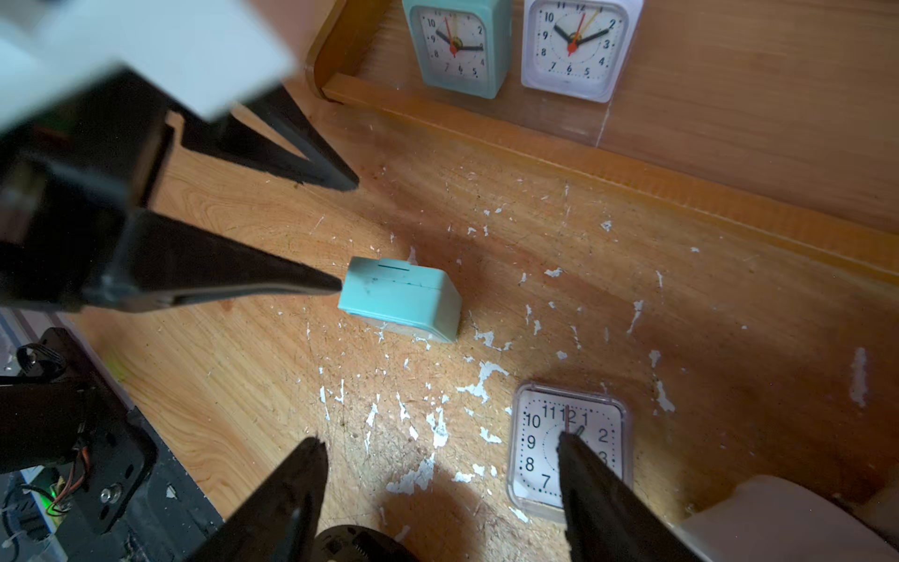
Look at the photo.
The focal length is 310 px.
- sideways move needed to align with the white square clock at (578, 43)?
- 8.0 cm right.
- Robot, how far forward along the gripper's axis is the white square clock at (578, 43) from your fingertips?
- ~15.9 cm.
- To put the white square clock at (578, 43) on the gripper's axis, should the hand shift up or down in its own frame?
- Up.
